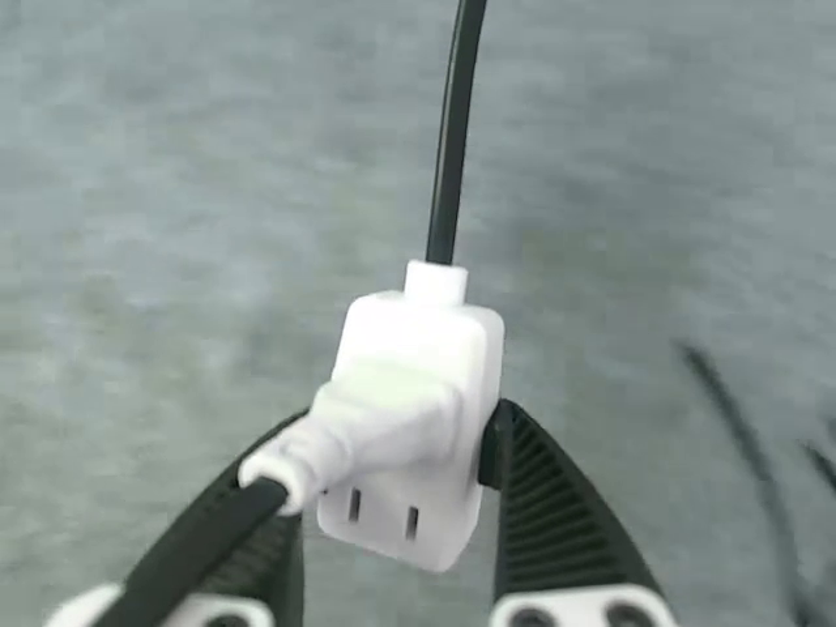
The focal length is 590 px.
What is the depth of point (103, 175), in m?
0.22
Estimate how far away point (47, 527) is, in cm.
21.8
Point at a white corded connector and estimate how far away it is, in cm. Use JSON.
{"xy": [422, 512], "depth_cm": 12.2}
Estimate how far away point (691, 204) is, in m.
0.25
